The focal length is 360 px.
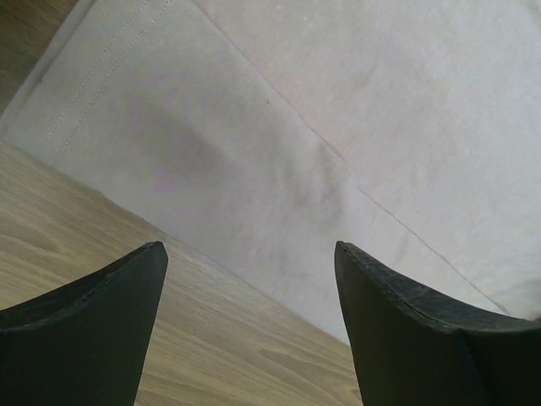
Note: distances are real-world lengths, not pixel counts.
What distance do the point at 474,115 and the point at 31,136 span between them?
10.08 inches

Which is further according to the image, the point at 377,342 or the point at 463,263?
the point at 463,263

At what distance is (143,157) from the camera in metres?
0.189

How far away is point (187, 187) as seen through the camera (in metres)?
0.201

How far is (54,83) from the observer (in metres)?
0.167

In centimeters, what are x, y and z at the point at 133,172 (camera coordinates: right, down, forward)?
(-7.2, -1.6, 19.0)

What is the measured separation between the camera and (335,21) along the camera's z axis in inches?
7.62

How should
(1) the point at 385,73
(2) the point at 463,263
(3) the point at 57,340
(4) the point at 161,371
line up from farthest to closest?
(2) the point at 463,263, (4) the point at 161,371, (1) the point at 385,73, (3) the point at 57,340

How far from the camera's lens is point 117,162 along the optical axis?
186mm

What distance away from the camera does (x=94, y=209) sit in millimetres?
192

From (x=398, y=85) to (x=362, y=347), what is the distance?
16.0 centimetres

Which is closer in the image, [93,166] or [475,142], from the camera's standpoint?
[93,166]

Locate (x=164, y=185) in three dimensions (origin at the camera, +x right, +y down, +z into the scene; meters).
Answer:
(-0.058, -0.010, 0.197)

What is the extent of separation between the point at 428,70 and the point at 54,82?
0.662 ft

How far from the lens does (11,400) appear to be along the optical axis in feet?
0.202

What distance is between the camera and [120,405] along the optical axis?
0.341 feet

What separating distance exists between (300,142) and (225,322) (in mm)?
126

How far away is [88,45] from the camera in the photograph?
167 mm

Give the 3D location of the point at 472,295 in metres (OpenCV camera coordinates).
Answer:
(0.163, 0.075, 0.293)

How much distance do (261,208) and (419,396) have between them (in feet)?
0.501

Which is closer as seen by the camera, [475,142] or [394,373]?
[394,373]

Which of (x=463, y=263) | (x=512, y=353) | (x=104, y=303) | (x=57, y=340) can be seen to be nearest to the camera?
(x=512, y=353)

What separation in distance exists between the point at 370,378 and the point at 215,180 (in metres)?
0.132
